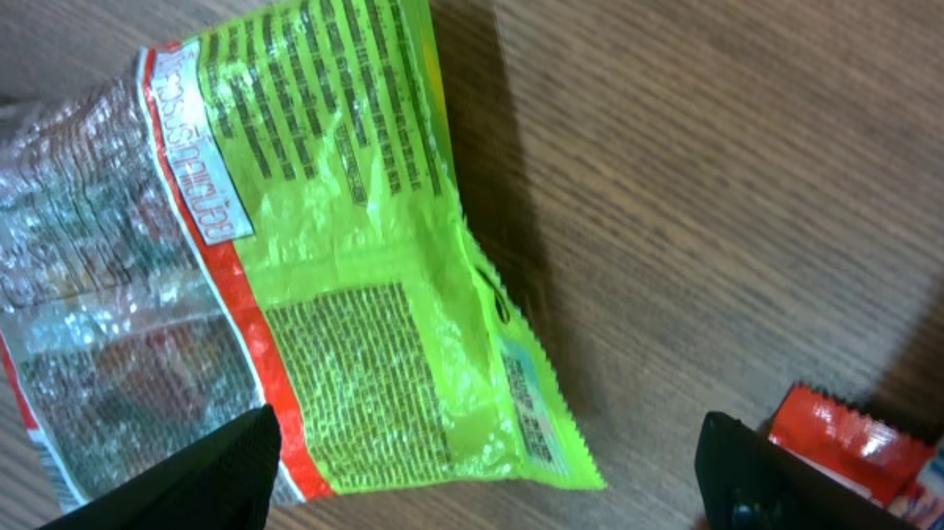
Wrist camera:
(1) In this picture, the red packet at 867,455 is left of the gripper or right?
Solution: right
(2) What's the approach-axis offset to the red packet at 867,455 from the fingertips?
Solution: The red packet at 867,455 is 2.7 centimeters ahead.
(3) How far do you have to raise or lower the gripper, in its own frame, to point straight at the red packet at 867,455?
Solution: It's 3.4 centimeters down.
